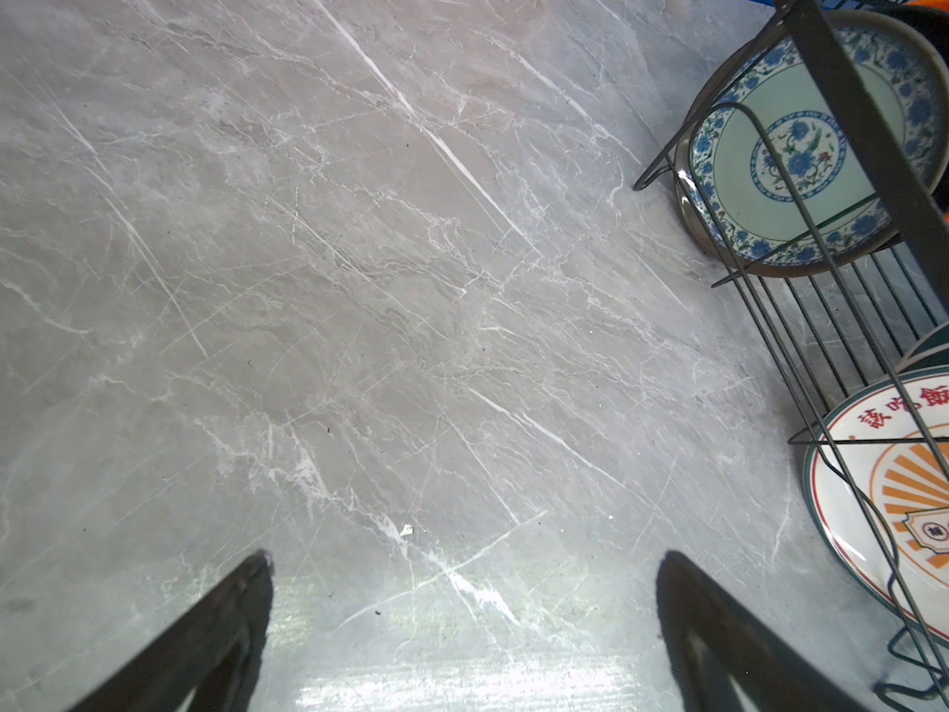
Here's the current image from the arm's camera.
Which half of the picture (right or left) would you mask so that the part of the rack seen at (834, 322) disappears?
Right
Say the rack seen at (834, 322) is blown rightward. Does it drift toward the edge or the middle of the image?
The edge
